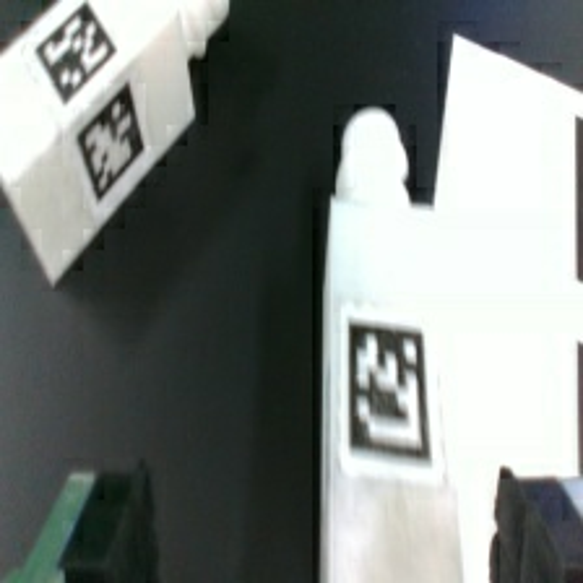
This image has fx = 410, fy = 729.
Of pixel (443, 183) and pixel (53, 97), which one is farther from the camera?
(A) pixel (443, 183)
(B) pixel (53, 97)
Answer: A
Of pixel (206, 66) and pixel (27, 311), which one is farther from the camera?
(A) pixel (206, 66)
(B) pixel (27, 311)
Answer: A
From where this photo was taken, how far away is pixel (123, 232)?
(A) 8.6 centimetres
(B) 15.1 centimetres
Answer: B
Find the distance between pixel (316, 300) and the camera.
(A) 14.5 centimetres
(B) 7.2 centimetres
Answer: A
